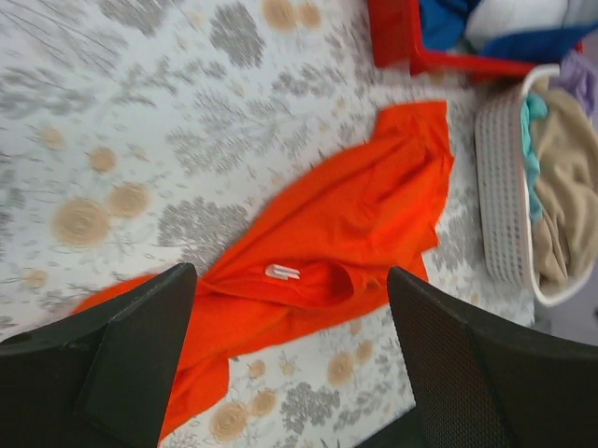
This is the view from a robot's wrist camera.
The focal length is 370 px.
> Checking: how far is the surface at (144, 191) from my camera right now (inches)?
12.5 inches
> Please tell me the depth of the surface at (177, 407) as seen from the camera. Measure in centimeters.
29.6 centimeters
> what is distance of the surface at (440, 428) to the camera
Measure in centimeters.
9.4 centimeters
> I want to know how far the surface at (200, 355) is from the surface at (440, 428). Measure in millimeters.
244 millimeters
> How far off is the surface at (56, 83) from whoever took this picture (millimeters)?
281 millimeters
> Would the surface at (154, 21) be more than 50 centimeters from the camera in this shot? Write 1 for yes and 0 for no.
0
